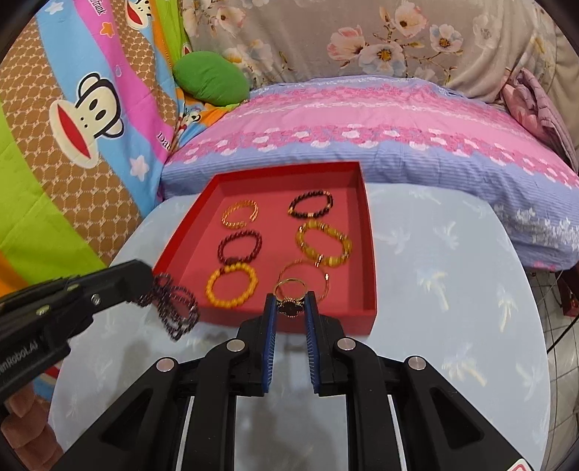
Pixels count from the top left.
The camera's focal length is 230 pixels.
which one closer to camera, the spot at pixel [449, 107] or the spot at pixel [477, 259]? Reply in plain English.
Answer: The spot at pixel [477, 259] is closer.
Looking at this photo, what's the depth of the spot at pixel [320, 408] (cm)? Reply in plain English.
Answer: Estimated at 15.0 cm.
From this vantage point, how far off is the spot at pixel [479, 166] (cm)? Reply in plain English.
Answer: 30.2 cm.
How much farther from the camera is the spot at pixel [186, 208] than the spot at pixel [261, 431] (cm)? Reply in plain English.
Answer: I'd say 27.0 cm.
Give the depth of the spot at pixel [302, 223] relative to the camera. Report lengths in cm. Reply in plain English.
Answer: The spot at pixel [302, 223] sits about 31.3 cm away.
